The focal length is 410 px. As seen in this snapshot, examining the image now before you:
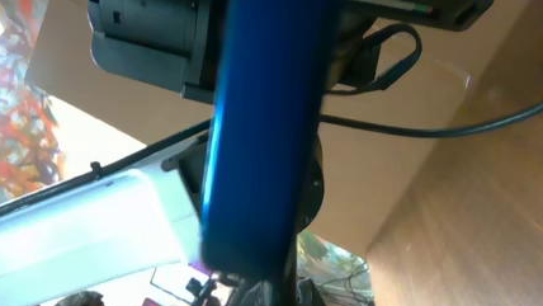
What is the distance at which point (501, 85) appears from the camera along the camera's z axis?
0.618 metres

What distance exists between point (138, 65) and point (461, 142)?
23.38 inches

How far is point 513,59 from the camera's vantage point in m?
0.621

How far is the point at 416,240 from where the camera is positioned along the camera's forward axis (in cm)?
64.9

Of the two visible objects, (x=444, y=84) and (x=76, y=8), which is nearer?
(x=444, y=84)

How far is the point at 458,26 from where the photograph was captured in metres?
0.119

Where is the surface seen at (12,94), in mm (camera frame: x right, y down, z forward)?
(-1713, -387, 2765)

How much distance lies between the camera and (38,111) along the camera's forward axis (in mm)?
2778

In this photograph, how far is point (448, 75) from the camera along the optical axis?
71.2 cm

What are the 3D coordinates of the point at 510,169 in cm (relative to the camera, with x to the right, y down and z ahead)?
(29.8, 2.1, 50.1)

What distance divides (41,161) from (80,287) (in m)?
3.047

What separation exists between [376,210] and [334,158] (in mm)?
134

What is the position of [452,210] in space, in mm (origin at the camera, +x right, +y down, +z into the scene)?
(263, 83, 588)

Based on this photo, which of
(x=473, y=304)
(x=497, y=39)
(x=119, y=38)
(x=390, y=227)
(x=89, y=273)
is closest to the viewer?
(x=119, y=38)

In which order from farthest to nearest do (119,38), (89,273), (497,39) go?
(497,39)
(89,273)
(119,38)

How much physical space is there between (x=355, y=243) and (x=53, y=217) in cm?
70.1

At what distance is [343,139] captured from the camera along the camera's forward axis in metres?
0.785

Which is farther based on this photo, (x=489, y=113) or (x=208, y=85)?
(x=489, y=113)

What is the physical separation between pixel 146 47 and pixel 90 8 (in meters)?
0.029

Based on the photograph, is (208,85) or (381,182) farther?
(381,182)

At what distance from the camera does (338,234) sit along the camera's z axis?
843mm

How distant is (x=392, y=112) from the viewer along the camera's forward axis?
2.465ft

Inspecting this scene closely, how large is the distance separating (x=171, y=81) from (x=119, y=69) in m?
0.026
